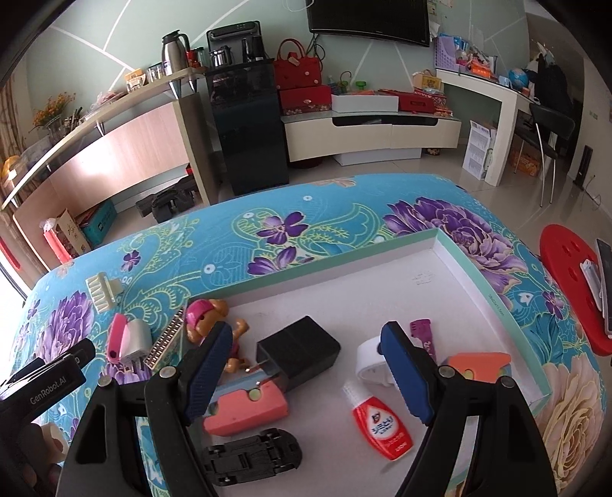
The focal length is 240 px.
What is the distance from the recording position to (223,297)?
22.4 cm

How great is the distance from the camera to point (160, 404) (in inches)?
2.06

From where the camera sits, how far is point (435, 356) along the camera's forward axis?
0.167m

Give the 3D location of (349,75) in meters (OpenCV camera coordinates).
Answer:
(0.294, -1.255, 1.178)

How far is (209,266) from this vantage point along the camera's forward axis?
27.7cm

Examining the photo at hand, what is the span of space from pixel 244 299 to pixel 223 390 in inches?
3.89

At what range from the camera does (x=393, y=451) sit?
0.372 feet

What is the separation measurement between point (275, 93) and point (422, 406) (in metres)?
1.199

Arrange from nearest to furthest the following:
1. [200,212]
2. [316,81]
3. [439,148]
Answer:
1. [200,212]
2. [316,81]
3. [439,148]

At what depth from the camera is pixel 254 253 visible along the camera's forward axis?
0.932 feet

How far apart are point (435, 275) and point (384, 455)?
19.2cm

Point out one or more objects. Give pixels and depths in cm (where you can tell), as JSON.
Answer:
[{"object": "salmon block", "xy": [247, 407], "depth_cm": 14.7}, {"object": "black box", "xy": [300, 350], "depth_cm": 16.0}, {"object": "red bottle", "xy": [383, 424], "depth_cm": 12.8}, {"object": "TV bench", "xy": [367, 134], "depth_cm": 118.5}, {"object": "pink-hatted toy dog", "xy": [209, 319]}, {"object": "red stool", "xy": [570, 291]}]

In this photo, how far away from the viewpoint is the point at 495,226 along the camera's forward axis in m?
0.278

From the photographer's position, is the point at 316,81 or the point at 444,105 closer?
the point at 316,81

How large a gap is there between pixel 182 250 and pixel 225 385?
209mm

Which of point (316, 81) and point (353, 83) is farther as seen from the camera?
point (353, 83)

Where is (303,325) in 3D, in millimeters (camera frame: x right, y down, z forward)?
(-1, 49, 180)

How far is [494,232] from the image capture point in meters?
0.267
